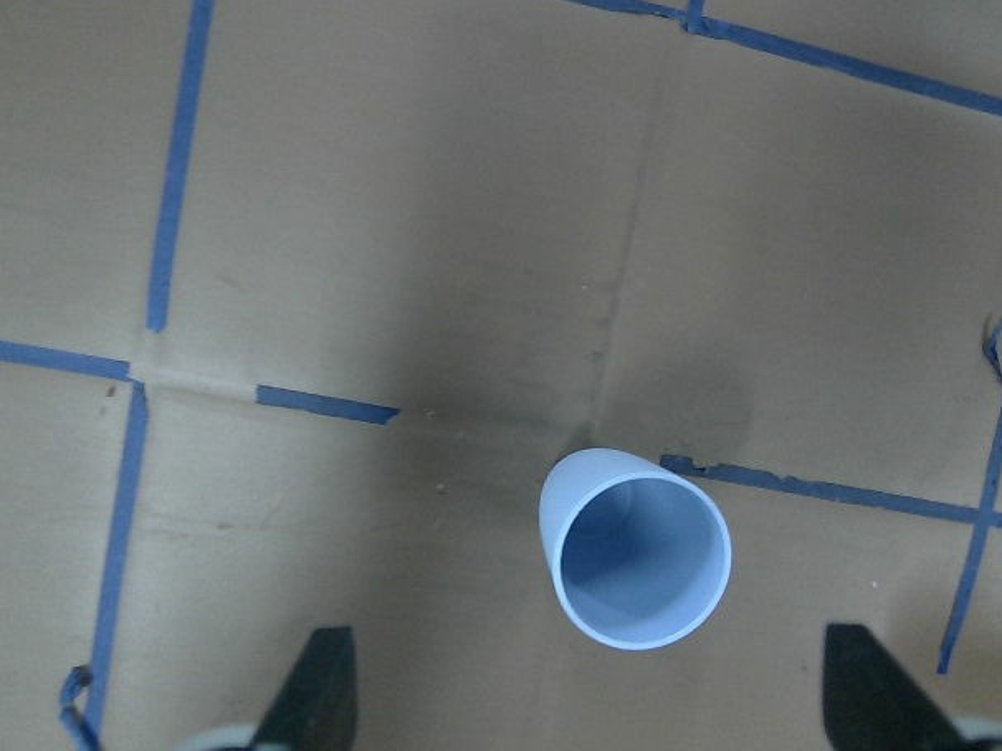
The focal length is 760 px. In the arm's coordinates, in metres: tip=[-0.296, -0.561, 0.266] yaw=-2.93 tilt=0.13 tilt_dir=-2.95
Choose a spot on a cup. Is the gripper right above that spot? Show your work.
Cup: at (634, 548)
Where the gripper would land: (495, 411)
Offset right in the picture ≈ 0.071 m
Offset up in the picture ≈ -0.073 m
Picture right, in the arm's axes = (cos(yaw), sin(yaw)) = (cos(-2.93), sin(-2.93)) = (-0.978, -0.210)
Picture up, in the arm's axes = (-sin(yaw), cos(yaw)) = (0.210, -0.978)
Move = offset right × picture right + offset up × picture up = 0.071 × (-0.978, -0.210) + (-0.073) × (0.210, -0.978) = (-0.085, 0.056) m
Target = tip + move = (-0.296, -0.561) + (-0.085, 0.056) = (-0.381, -0.505) m
Distance to move = √((-0.085)² + 0.056²) = 0.102 m
Lined up (within 0.02 m)? 0.102 ≥ 0.02, so no
